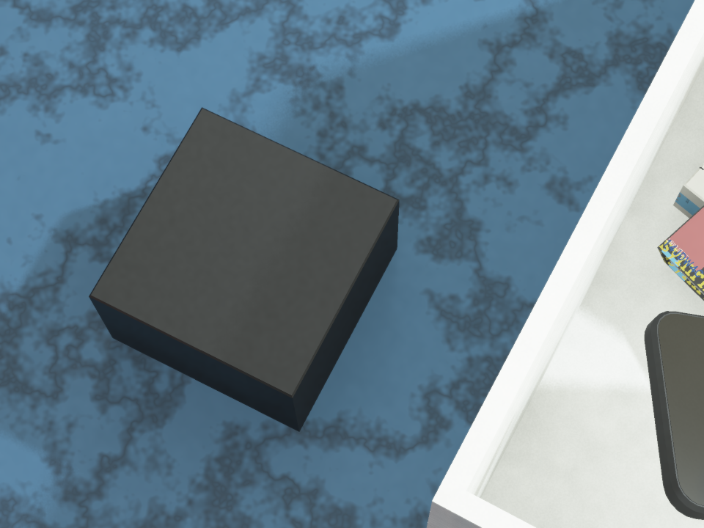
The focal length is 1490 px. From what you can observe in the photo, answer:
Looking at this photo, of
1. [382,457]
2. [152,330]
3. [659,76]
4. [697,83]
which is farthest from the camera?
[697,83]

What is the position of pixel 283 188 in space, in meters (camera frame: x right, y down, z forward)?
(-0.030, -0.033, 0.662)

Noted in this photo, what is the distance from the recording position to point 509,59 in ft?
2.47

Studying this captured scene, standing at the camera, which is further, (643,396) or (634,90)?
(634,90)

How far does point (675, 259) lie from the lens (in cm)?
68.4

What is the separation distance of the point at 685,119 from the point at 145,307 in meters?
0.29

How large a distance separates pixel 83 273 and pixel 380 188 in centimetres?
15.0

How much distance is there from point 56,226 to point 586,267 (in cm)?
30.5

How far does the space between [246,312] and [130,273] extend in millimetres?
54

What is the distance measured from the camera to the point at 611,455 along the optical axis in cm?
68.3

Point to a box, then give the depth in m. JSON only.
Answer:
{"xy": [248, 268], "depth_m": 0.650}

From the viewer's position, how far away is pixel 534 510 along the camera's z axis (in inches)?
26.59

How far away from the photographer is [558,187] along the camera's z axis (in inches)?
28.77

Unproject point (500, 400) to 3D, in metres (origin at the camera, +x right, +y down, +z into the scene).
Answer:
(0.047, 0.043, 0.470)

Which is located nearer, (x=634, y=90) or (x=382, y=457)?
(x=382, y=457)

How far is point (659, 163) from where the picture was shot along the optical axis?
2.398 ft

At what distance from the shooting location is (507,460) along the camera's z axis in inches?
26.89

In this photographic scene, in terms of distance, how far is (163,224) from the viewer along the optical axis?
2.156ft
